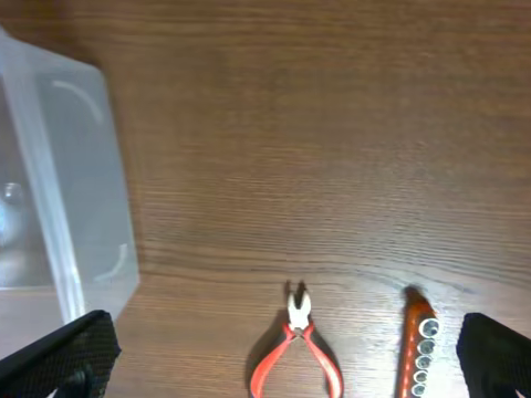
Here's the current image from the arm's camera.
The gripper backs away from the container located at <34, 254> by moving to the right.
The side of the image the container located at <34, 254> must move toward to reach the pliers located at <298, 327> is the right.
In image terms, the vertical direction the pliers located at <298, 327> must move to reach the container located at <34, 254> is up.
